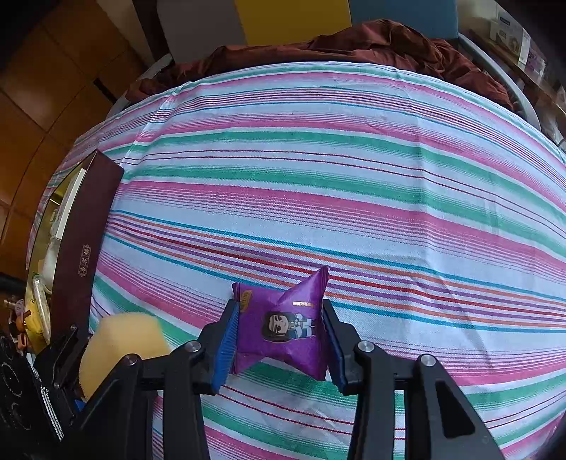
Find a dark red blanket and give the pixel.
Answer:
(353, 42)

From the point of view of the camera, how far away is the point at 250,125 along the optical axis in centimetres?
18.7

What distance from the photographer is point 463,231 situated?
0.11 m

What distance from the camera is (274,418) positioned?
104mm

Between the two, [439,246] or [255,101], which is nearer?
[439,246]

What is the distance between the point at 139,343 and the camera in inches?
3.70

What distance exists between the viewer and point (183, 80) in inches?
12.18

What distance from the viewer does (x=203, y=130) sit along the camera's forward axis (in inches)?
7.99

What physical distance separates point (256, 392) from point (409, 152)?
205 millimetres

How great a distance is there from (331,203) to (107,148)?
42.7 cm

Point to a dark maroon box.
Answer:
(85, 233)

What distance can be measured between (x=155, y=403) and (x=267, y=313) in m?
0.13

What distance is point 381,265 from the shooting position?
122 mm

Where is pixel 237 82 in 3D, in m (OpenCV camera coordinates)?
(-0.054, -0.219, 0.226)

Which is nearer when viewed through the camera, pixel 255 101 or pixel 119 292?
pixel 119 292

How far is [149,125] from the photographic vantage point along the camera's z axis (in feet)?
0.83

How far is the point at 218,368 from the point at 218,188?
139mm

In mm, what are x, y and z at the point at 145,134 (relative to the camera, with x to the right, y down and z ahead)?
(-198, -168, 248)

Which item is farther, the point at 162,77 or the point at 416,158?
the point at 162,77

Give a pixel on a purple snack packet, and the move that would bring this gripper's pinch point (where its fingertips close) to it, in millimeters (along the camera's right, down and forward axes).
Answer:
(283, 328), offset (1, 0, -36)
